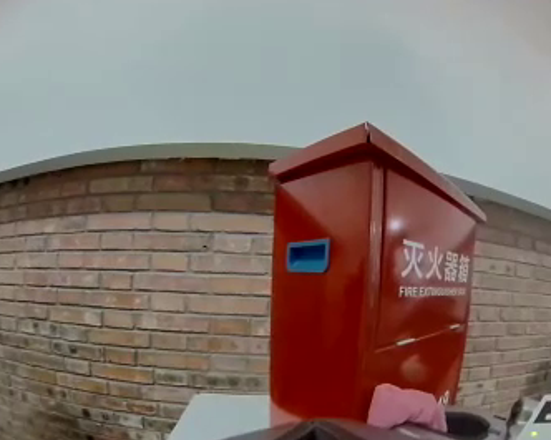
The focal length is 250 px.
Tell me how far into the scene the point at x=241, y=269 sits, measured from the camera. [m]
About 0.712 metres
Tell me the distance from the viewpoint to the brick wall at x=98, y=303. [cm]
About 70.0 centimetres
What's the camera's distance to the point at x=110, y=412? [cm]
About 62.6 centimetres
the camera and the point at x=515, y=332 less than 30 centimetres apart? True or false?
False
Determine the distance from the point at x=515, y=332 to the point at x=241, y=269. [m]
About 1.078 metres
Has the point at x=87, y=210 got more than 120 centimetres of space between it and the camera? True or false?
False
